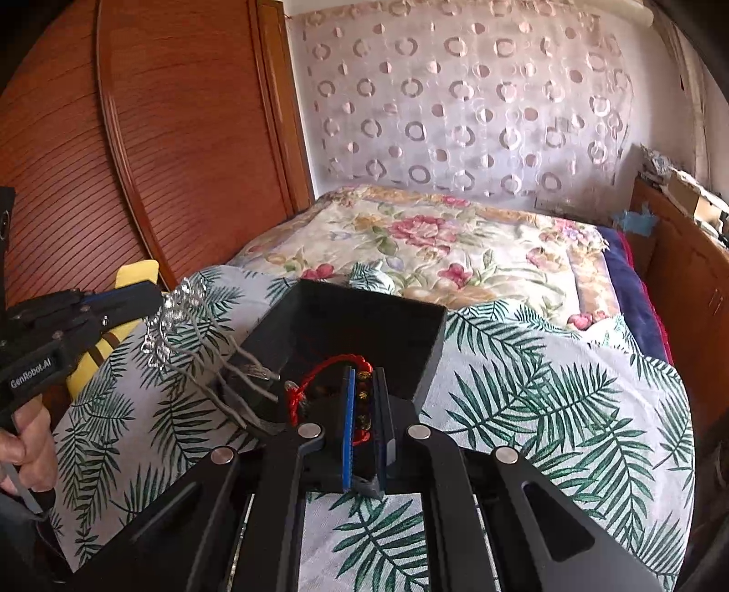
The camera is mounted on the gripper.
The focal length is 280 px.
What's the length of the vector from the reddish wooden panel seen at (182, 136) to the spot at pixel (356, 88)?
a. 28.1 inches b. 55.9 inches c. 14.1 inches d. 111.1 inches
b.
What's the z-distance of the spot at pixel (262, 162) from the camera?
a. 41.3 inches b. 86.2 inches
a.
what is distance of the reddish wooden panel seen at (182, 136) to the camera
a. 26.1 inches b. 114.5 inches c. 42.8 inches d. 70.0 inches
a.
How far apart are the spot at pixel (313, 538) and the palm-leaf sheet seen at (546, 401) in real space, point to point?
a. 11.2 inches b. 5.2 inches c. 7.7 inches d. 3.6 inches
c.
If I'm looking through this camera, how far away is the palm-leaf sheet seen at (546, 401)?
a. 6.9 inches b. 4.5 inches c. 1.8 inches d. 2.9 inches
a.
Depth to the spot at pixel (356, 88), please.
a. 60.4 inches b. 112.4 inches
a.
